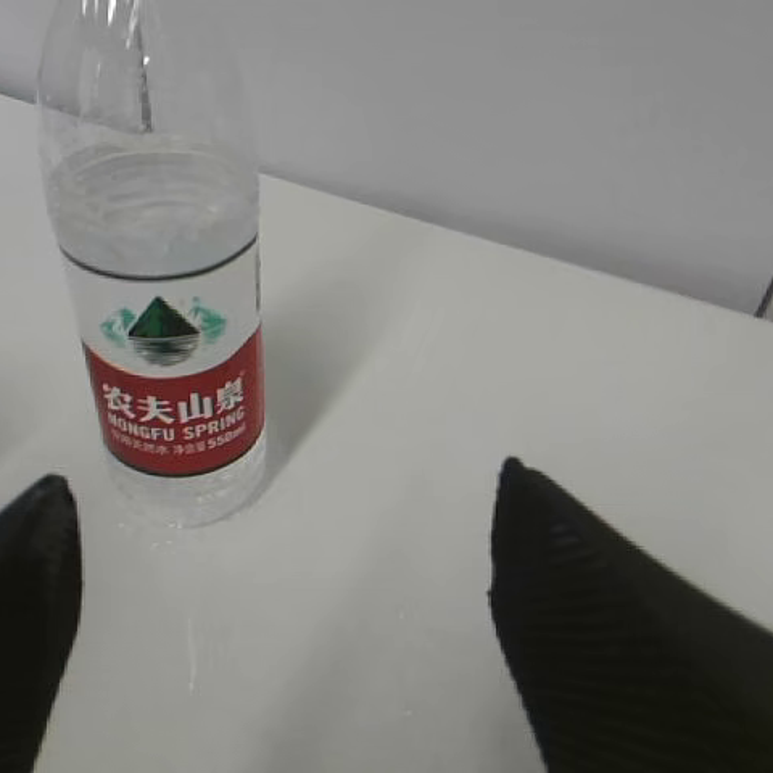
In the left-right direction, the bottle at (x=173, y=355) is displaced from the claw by 0.034 metres left.
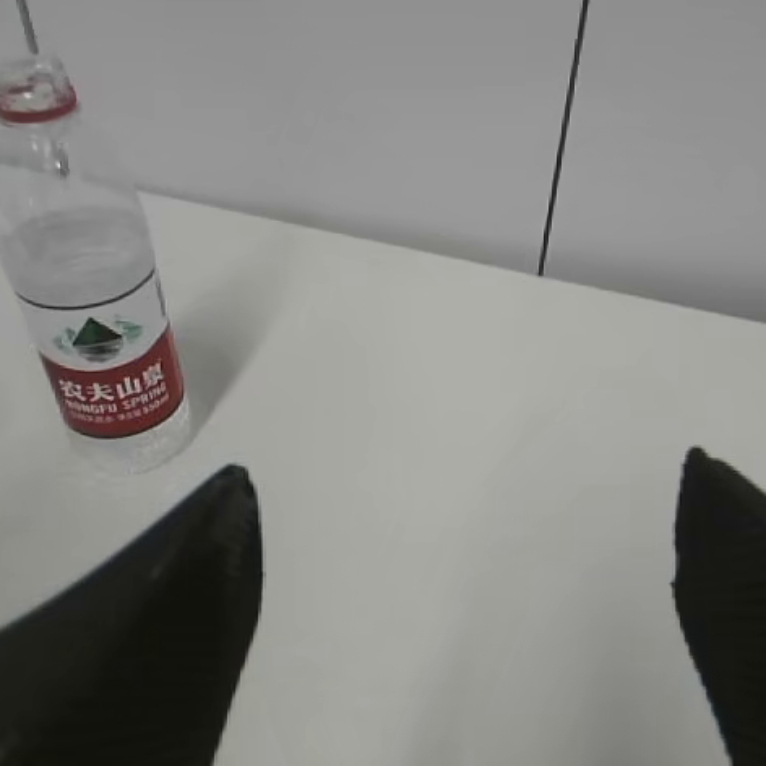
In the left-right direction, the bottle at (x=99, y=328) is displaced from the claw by 0.167 metres left.
